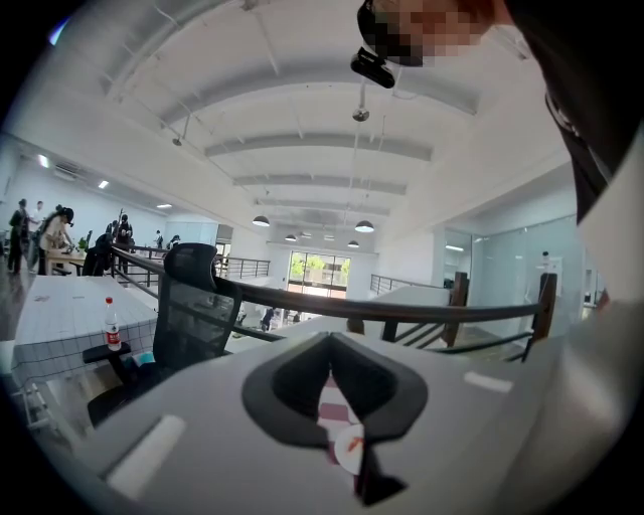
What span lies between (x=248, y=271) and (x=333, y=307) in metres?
5.549

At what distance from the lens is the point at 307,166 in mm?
3616

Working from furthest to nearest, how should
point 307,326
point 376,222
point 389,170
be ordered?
1. point 376,222
2. point 389,170
3. point 307,326

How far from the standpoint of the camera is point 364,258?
18.829ft

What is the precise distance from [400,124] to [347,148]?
1.173 m

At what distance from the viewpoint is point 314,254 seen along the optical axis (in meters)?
5.829

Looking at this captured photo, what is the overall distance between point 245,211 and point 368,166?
437.2 centimetres

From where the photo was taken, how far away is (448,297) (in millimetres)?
1936

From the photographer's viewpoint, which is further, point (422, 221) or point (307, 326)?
point (422, 221)

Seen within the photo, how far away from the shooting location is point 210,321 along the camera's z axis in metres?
0.466

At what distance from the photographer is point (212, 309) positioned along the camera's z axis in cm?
48.2

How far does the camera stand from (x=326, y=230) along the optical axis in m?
5.975

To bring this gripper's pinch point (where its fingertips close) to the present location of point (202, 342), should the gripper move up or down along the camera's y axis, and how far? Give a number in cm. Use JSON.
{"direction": "down", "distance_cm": 27.0}

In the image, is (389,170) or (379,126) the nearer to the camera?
(379,126)

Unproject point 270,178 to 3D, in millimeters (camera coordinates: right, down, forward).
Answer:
(-1691, -2405, 4164)

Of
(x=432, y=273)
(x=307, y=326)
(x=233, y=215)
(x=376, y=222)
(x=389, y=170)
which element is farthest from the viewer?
(x=376, y=222)

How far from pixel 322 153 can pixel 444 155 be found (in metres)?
2.570

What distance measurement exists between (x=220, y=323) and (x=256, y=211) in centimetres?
593.3

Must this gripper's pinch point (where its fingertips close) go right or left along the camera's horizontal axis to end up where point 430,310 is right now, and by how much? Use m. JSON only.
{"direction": "right", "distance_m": 0.462}

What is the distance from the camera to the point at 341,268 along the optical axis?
18.865ft

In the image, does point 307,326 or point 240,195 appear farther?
point 240,195

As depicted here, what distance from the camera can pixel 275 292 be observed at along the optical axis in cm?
63.7

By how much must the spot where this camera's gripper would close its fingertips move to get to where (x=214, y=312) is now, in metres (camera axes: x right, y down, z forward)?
(-0.424, 0.153, 0.368)

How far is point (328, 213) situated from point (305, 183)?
1.830 metres

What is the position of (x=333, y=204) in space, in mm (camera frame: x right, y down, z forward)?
(277, -1902, 5283)

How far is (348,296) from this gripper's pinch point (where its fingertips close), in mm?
5783

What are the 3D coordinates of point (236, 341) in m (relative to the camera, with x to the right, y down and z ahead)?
(-1.184, 1.123, 1.706)
